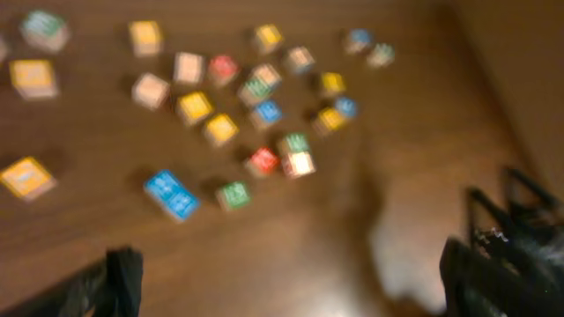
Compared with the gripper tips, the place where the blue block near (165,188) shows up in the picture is higher.
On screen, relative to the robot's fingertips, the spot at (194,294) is lower.
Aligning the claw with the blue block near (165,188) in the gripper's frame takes 145 mm left and 117 mm down.
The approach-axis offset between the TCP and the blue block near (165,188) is 232 mm.
